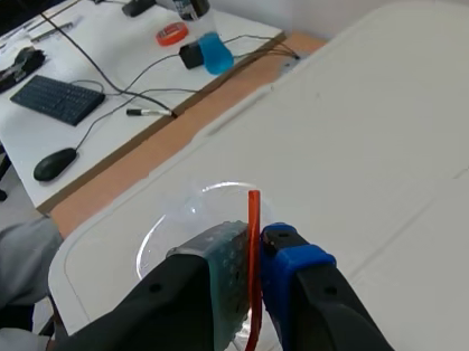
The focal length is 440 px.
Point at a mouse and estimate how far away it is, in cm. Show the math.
Location: (54, 164)
Endpoints: (38, 180), (70, 148)
Span in pixels = √((70 − 38)² + (180 − 148)²) = 45 px
Actual span ≈ 10.2 cm
Depth = focal length × actual span ÷ span in pixels = 440 × 10.2 ÷ 45 = 99.7 cm
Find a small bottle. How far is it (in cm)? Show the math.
Location: (191, 2)
Endpoints: (188, 26), (212, 14)
Span in pixels = √((212 − 188)² + (26 − 14)²) = 27 px
Actual span ≈ 6.0 cm
Depth = focal length × actual span ÷ span in pixels = 440 × 6.0 ÷ 27 = 97.8 cm
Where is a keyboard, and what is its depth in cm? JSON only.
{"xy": [69, 103], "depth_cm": 115.2}
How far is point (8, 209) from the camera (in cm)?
237.5
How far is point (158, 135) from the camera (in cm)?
95.5
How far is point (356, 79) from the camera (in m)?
0.480
